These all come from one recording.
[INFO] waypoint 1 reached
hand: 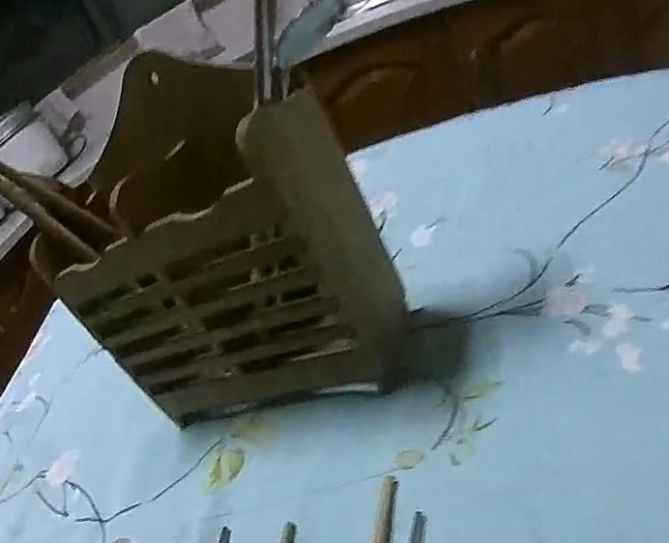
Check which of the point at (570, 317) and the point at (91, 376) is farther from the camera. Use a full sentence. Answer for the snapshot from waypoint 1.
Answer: Depth comparison of the point at (570, 317) and the point at (91, 376): the farther is the point at (91, 376).
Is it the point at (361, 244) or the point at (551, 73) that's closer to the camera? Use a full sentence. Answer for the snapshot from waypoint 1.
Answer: Between the point at (361, 244) and the point at (551, 73), the one closer to the camera is the point at (361, 244).
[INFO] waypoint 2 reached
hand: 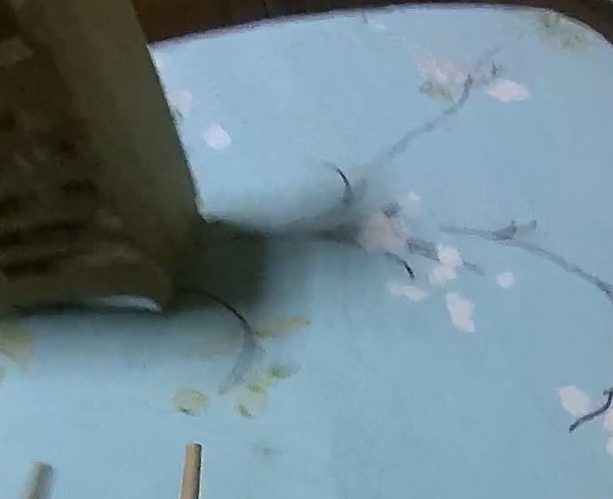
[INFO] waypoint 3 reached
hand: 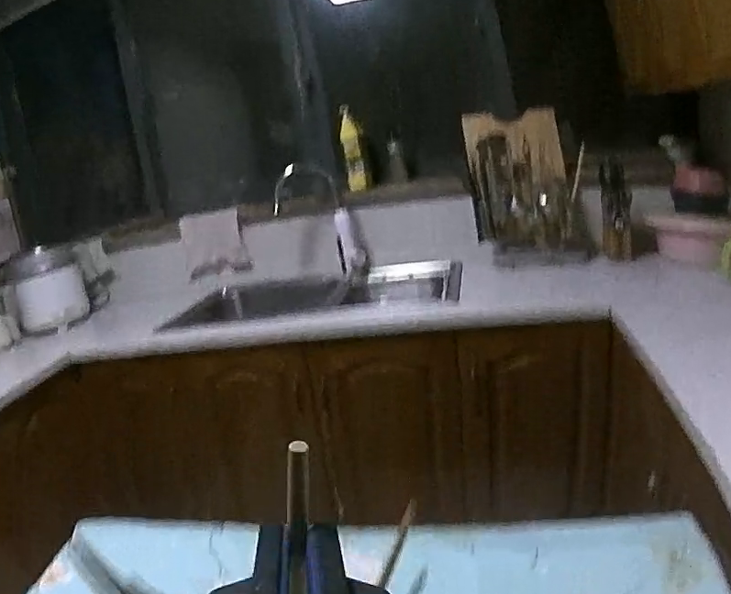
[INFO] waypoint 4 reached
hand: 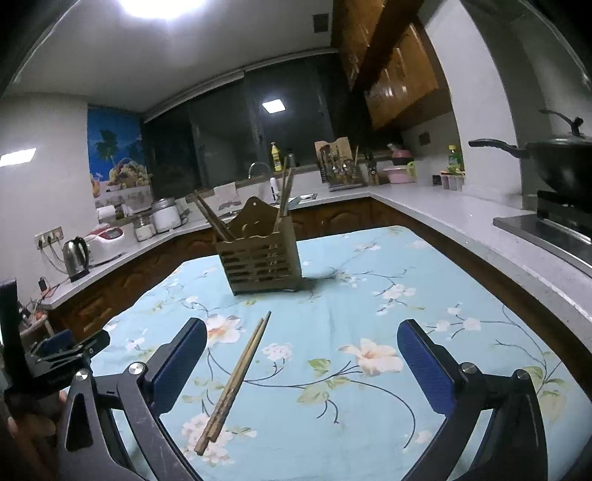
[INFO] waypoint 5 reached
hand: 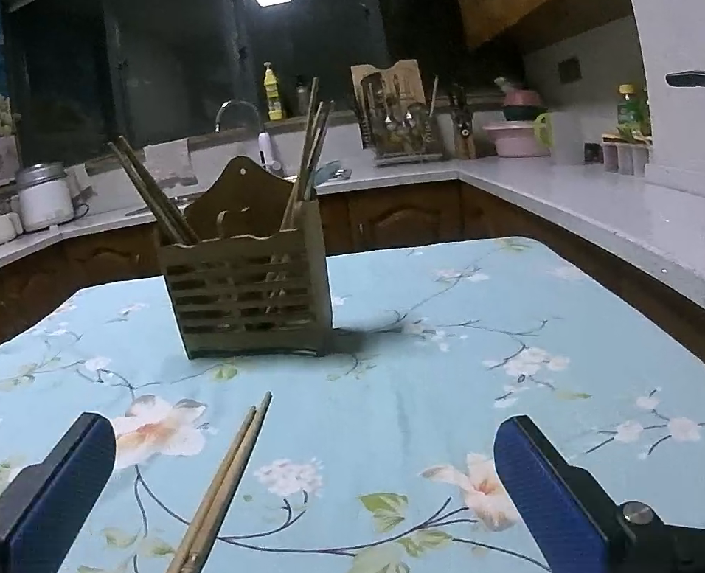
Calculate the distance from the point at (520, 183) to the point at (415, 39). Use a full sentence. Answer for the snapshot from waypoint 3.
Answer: The real-world distance between the point at (520, 183) and the point at (415, 39) is approximately 26.4 inches.
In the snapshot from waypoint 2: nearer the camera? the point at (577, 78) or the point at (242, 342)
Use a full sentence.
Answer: Of the point at (577, 78) and the point at (242, 342), the one in front from the camera's view is the point at (242, 342).
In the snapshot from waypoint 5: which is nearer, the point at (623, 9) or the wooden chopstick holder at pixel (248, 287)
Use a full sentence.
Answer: In the comparison between the point at (623, 9) and the wooden chopstick holder at pixel (248, 287), the closer to the camera is the wooden chopstick holder at pixel (248, 287).
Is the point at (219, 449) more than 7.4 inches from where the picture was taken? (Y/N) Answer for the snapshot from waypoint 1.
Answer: Y
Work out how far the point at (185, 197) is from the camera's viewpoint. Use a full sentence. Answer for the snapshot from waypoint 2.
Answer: The camera sees the point at (185, 197) at a depth of 9.1 inches.
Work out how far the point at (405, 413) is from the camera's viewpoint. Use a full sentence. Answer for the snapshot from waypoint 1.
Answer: The picture puts the point at (405, 413) at a depth of 9.9 inches.
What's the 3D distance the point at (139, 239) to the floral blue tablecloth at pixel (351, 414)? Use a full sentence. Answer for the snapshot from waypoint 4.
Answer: As the crow flies, the point at (139, 239) to the floral blue tablecloth at pixel (351, 414) is 82.3 inches.
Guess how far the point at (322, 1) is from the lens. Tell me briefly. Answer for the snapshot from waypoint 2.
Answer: The point at (322, 1) sits 43.5 inches from the camera.
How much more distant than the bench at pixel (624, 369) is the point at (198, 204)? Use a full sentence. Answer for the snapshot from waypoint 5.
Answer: Along the optical axis, the point at (198, 204) is offset behind the bench at pixel (624, 369) by 5.4 inches.
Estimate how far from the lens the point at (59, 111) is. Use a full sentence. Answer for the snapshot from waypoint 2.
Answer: Looking through the camera, the point at (59, 111) is about 6.0 inches away.
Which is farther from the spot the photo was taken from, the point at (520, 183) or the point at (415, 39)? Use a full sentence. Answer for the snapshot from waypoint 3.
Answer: Of the point at (520, 183) and the point at (415, 39), the one with the larger depth is the point at (415, 39).
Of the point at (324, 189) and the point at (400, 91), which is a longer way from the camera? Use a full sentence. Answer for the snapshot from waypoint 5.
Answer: Of the point at (324, 189) and the point at (400, 91), the camera is farther from the point at (400, 91).
